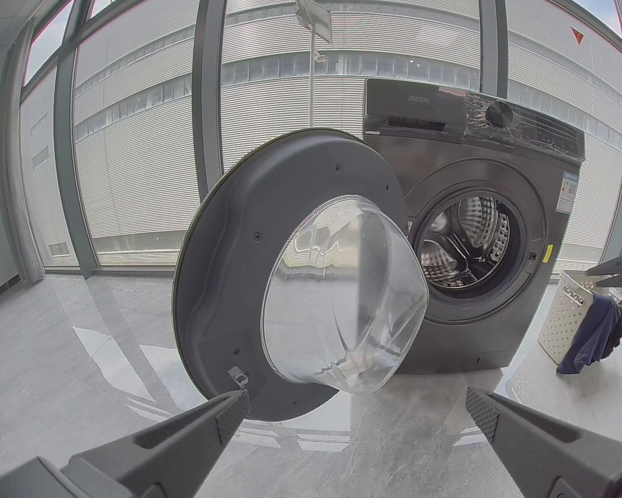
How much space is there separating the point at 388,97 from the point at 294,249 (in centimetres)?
38.5

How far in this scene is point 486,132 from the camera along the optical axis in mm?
379

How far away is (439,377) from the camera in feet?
2.08

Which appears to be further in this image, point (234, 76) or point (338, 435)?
point (234, 76)

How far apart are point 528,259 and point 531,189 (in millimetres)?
195

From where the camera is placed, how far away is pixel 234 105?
3.850 feet

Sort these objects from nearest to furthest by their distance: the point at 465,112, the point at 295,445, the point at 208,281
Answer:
1. the point at 208,281
2. the point at 465,112
3. the point at 295,445

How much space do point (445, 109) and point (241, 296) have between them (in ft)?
1.64

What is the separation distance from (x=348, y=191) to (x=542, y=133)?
511 millimetres

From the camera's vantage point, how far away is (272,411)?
0.905ft

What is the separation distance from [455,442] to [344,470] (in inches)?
12.30

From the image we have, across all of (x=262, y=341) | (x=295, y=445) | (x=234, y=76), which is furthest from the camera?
(x=234, y=76)

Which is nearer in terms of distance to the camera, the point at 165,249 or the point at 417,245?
the point at 417,245

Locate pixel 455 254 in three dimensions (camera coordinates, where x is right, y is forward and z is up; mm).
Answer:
(473, 675, -9)

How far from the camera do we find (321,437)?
509mm

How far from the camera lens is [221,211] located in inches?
8.08

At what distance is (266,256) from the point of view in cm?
23.2

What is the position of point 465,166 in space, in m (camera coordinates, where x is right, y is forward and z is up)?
(0.327, 0.424, 0.190)

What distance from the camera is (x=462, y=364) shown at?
0.61m

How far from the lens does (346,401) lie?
612mm

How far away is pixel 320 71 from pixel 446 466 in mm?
1626

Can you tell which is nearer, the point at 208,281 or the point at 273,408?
the point at 208,281

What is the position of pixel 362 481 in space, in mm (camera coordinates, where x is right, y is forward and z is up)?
(98, 379, -548)
